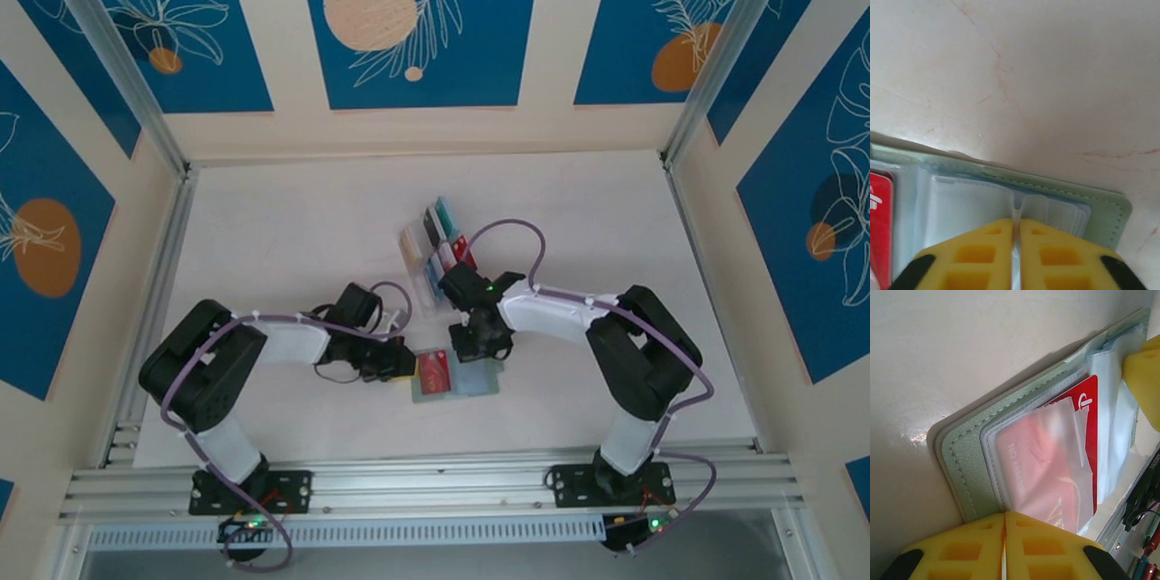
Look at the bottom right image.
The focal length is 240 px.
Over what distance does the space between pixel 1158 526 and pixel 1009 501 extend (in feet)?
2.61

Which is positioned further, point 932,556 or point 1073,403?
point 1073,403

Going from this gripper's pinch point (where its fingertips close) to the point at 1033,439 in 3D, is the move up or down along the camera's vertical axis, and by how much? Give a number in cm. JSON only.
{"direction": "up", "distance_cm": 3.3}

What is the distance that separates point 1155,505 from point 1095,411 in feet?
1.24

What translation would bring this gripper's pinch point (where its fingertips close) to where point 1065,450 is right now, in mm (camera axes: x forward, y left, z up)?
(13, -27, 28)

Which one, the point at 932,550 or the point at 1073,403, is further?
the point at 1073,403

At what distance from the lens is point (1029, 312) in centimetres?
7.5

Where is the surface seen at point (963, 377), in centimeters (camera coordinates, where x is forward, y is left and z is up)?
(6.2, 1.4, 1.5)

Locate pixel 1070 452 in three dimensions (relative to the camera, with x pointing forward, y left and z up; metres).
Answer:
(0.110, -0.025, -0.008)

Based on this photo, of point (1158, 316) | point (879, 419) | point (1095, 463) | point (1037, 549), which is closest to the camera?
point (879, 419)

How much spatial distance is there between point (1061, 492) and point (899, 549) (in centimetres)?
7.5

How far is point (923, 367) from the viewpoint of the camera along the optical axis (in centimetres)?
5.3

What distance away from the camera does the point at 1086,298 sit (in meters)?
0.10

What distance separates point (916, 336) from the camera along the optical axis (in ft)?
0.16

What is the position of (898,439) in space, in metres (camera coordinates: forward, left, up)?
(0.053, 0.027, -0.001)

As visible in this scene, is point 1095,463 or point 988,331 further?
point 1095,463

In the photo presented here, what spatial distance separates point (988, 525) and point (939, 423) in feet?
0.12

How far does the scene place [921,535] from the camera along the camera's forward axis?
2.63 inches

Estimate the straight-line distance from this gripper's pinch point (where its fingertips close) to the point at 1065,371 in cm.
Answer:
6.5

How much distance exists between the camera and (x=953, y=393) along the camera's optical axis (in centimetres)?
6.1

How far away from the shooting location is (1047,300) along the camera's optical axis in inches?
3.14

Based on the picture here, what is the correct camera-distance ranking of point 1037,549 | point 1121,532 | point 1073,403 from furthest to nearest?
1. point 1121,532
2. point 1073,403
3. point 1037,549

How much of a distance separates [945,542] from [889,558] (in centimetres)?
1.5

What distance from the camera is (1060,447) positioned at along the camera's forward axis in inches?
4.07

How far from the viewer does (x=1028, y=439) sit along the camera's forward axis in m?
0.09

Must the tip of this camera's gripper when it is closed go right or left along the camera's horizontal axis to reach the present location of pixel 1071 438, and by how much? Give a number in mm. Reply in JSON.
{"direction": "right", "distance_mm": 30}
